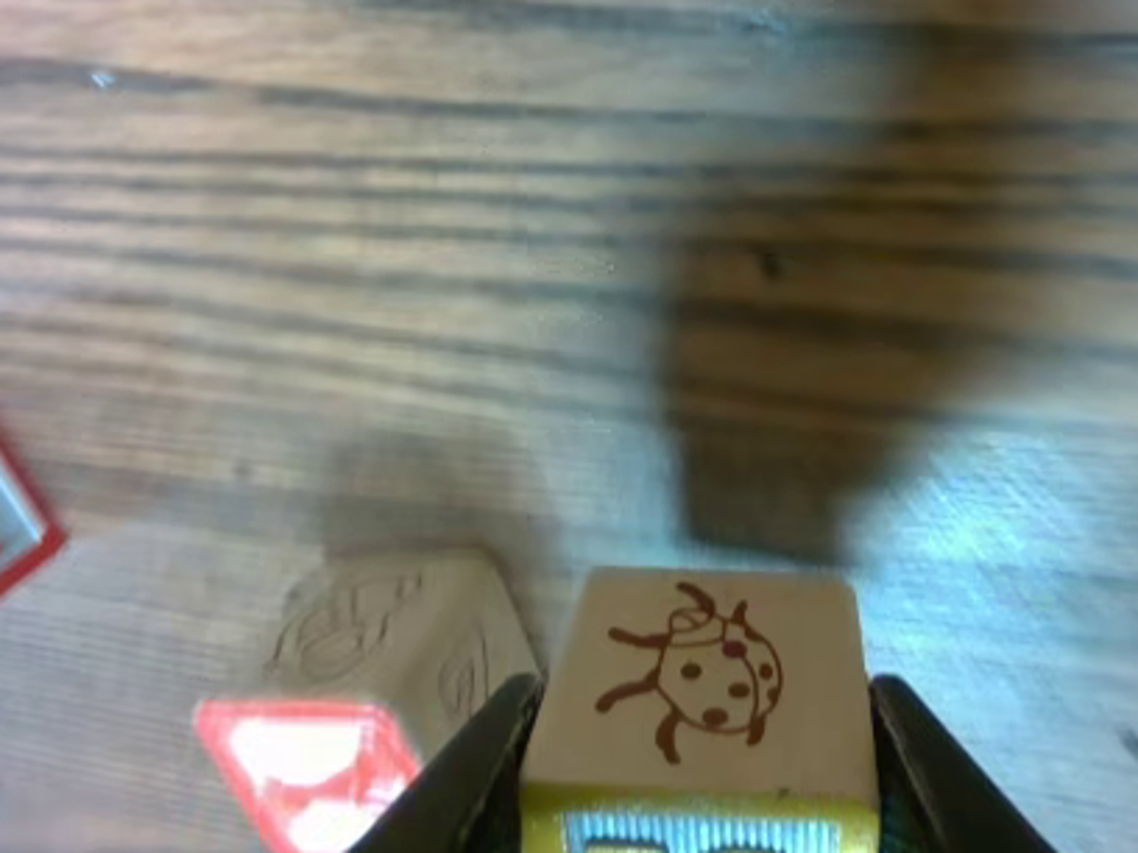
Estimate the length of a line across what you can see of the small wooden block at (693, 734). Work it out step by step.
Actual size ≈ 3.0 cm
Opposite edges: (534, 734), (871, 734)
Size in pixels = 871 - 534 = 337 px
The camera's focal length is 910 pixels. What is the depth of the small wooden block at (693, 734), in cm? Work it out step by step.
Depth = focal length × actual size / size in pixels = 910 × 3.0 / 337 = 8.1 cm
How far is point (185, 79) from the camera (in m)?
0.10
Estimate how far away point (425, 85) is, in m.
0.10
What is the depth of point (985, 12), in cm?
8.4
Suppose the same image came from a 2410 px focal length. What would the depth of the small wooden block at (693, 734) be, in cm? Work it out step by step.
Depth = focal length × actual size / size in pixels = 2410 × 3.0 / 337 = 21.5 cm
